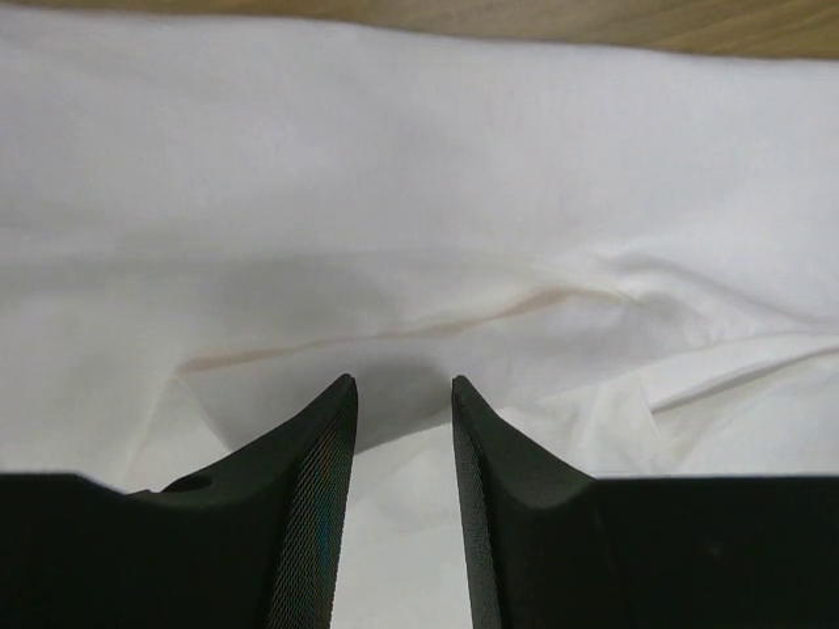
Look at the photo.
Question: What is the projected distance from the fingertips to the white cloth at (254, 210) along the approach direction? Give it in centimetres. Leave out the unit.
Answer: 4.3

Question: How far do I need to slide sideways to line up with the white cloth? Give it in centimetres. Leave out the unit. Count right as positive.
Answer: -4.4

